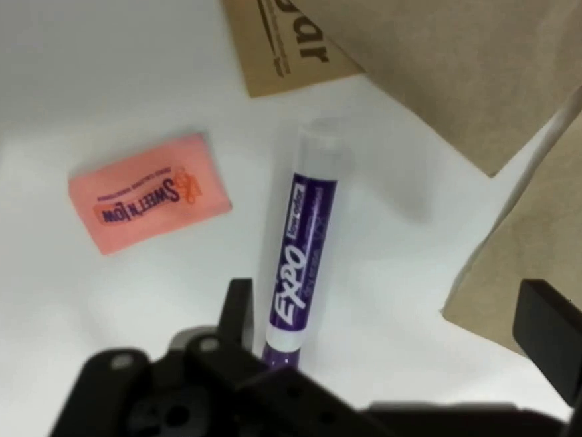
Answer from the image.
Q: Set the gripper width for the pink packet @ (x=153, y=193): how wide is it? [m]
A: 0.034 meters
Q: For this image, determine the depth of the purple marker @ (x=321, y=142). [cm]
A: 19.2 centimeters
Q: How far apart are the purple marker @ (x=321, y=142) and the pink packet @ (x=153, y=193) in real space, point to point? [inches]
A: 2.8 inches
